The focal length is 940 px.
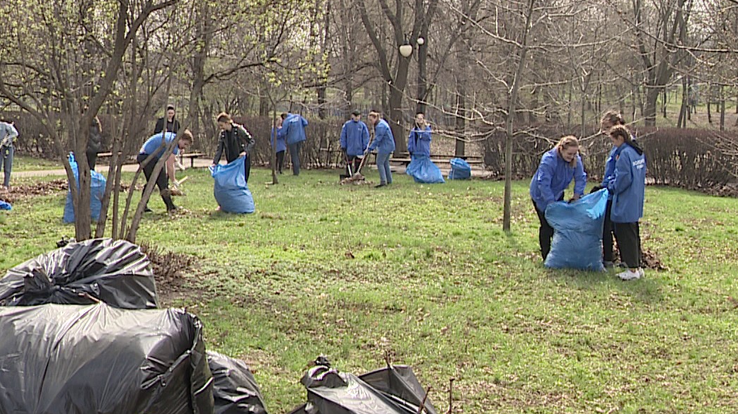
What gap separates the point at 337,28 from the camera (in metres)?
30.0

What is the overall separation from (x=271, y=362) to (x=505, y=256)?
15.1 ft

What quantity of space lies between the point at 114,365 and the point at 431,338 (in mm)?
4045

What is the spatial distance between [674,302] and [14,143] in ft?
68.2

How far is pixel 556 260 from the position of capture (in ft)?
29.7

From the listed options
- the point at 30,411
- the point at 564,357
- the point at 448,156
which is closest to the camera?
the point at 30,411

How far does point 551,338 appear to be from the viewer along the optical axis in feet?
21.3

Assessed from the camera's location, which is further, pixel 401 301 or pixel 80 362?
pixel 401 301

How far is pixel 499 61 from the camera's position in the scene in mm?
16176

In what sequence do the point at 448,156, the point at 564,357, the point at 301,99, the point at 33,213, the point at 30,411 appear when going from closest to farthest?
1. the point at 30,411
2. the point at 564,357
3. the point at 33,213
4. the point at 301,99
5. the point at 448,156

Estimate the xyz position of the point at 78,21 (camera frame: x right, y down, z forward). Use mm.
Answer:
(-2249, -1440, 7354)

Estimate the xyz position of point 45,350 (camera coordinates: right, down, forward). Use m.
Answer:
(-0.91, 0.40, 2.66)

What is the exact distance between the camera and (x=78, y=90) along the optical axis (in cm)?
780

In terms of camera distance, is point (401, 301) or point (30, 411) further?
point (401, 301)

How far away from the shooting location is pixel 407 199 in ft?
52.1

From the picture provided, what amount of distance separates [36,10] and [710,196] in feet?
46.6

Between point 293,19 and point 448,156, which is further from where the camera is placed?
point 448,156

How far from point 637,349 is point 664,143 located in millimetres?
14400

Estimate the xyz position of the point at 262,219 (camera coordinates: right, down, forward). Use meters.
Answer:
(-1.40, 0.17, 12.47)

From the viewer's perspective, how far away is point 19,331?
2.73 meters

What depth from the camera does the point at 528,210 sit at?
14.2m

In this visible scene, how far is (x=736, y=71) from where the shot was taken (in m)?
4.21

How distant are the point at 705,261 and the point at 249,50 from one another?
5369mm
